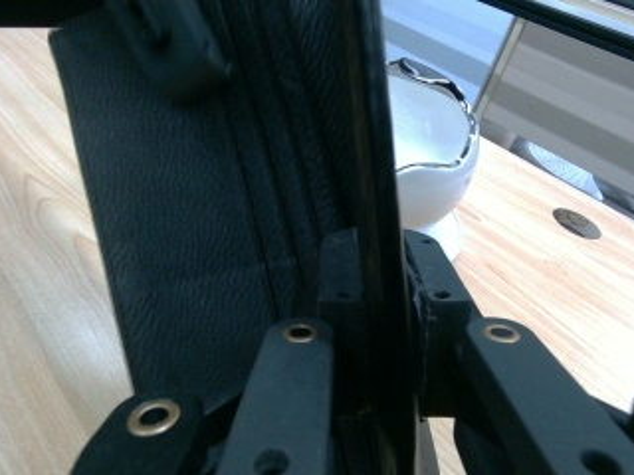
Query: From where this photo was taken, how far away is the surface at [383, 208]?
Result: about 7.4 centimetres
Query: Camera-to-surface at [373, 258] range?
Result: about 7.6 centimetres
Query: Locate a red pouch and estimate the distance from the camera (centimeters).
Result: red pouch not visible
Query: Less than 7 centimetres between the lens and the pouch at [179, 198]? Reply YES or NO.
Result: NO
